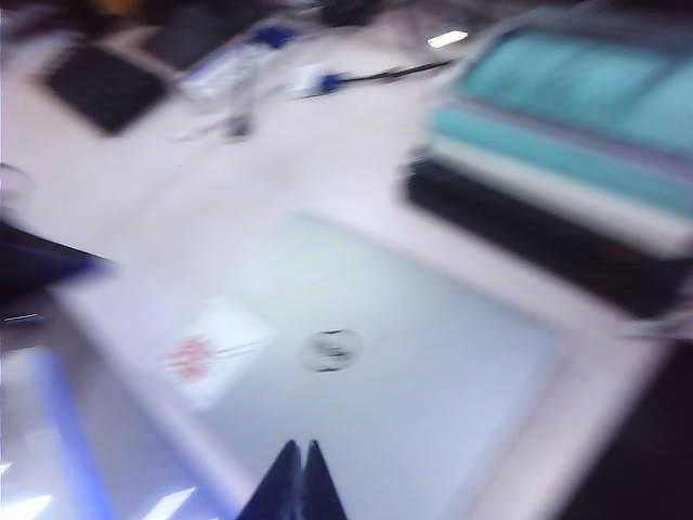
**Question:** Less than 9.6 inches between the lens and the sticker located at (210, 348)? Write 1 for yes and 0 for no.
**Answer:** 0

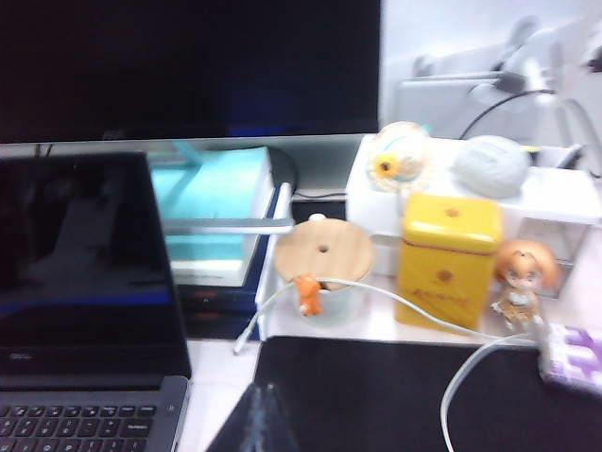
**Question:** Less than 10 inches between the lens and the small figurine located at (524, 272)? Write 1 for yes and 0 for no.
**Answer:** 0

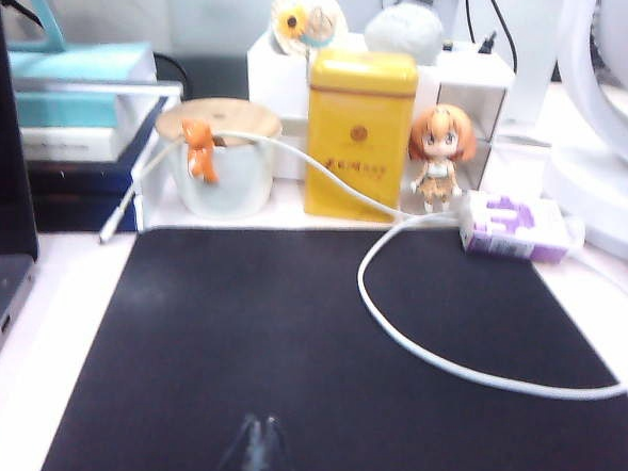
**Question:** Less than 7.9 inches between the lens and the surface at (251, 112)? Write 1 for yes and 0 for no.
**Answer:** 0

